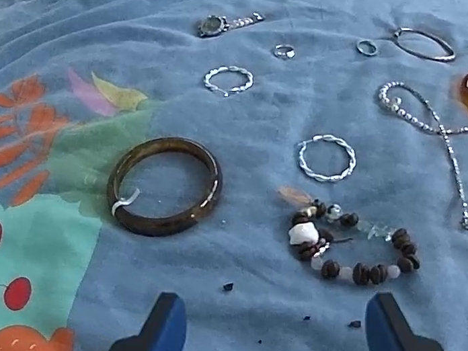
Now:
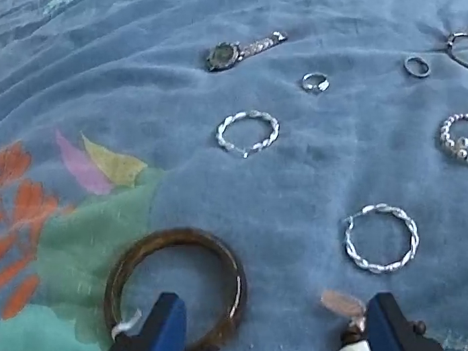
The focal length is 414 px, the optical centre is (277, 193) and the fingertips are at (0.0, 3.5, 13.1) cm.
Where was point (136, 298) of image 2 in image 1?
[133, 187]
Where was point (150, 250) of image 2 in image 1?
[147, 153]
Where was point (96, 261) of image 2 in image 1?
[102, 160]
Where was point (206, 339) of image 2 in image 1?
[188, 213]
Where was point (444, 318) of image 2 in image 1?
[372, 214]
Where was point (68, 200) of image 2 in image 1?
[78, 118]
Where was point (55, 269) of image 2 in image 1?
[64, 166]
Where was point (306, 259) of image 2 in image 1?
[269, 166]
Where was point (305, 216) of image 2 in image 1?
[270, 137]
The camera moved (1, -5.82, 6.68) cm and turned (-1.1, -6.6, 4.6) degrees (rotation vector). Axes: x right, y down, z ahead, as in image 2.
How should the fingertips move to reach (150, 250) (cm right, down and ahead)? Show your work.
Match in image 1: (147, 153)
Lens distortion: small
With the camera's turn undone = (147, 153) rotated by (1.1, 6.6, -4.6) degrees = (195, 155)
Parallax in y = 155 - 250 = -95 px
Pixels from centre = 155 - 193 = -38 px
Depth = (focal length * move down - pixels from centre * move ahead) / parallax = (414 * (-5.82) - (-38) * 6.68) / (-95) = (-2409.48 - (-253.84)) / (-95) = -2155.64 / (-95) = 22.7 cm
Right of the camera: about -7.2 cm
Down from the camera: about 3.3 cm
Offset = (right, down, depth) - fingertips = (-7.2, 3.3, 22.7) - (0.0, 3.5, 13.1) = (-7.2, -0.2, 9.6) cm
Would closing now pinch that exact spot? no
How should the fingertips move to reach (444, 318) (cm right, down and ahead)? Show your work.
Match in image 1: (372, 214)
Lens distortion: too large to triangulate
Depth by eye: about 18.1 cm
Right of the camera: about 8.1 cm
Down from the camera: about 6.0 cm
Offset = (right, down, depth) - fingertips = (8.1, 6.0, 18.1) - (0.0, 3.5, 13.1) = (8.1, 2.5, 5.0) cm
Would closing now pinch that exact spot? no
